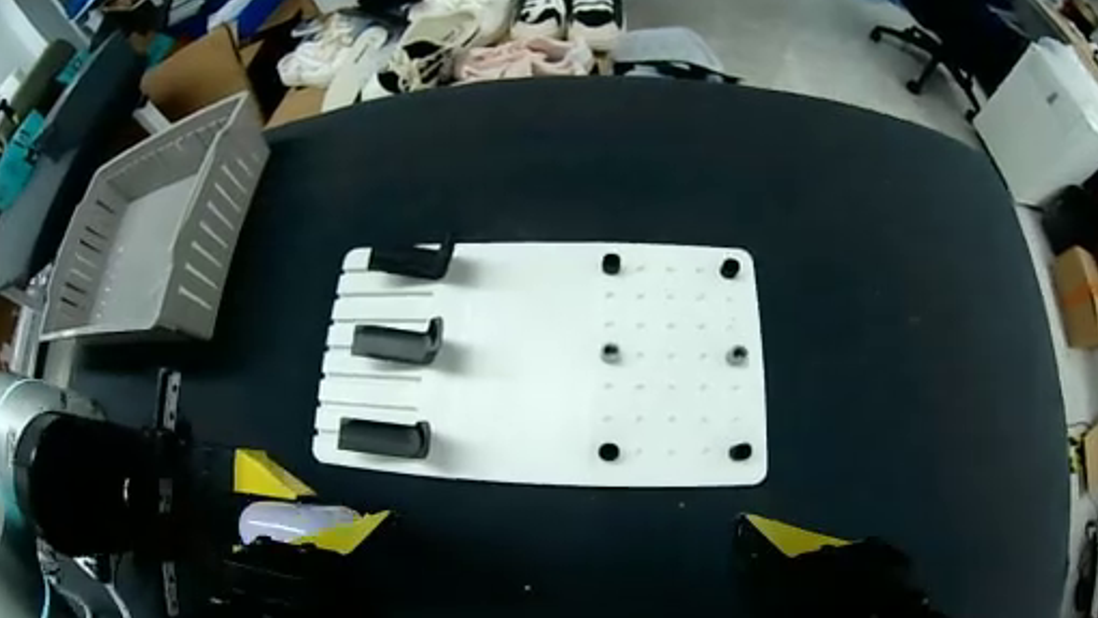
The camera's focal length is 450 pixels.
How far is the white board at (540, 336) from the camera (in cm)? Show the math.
Real size ≈ 15.8 cm
Edge pixels: (540, 244), (540, 483)
Size in the image = 483 - 244 = 239 px
Depth = focal length · real size / size in the image = 450 · 15.8 / 239 = 29.7 cm
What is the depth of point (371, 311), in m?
0.301
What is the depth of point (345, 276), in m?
0.310
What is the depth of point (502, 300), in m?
0.296
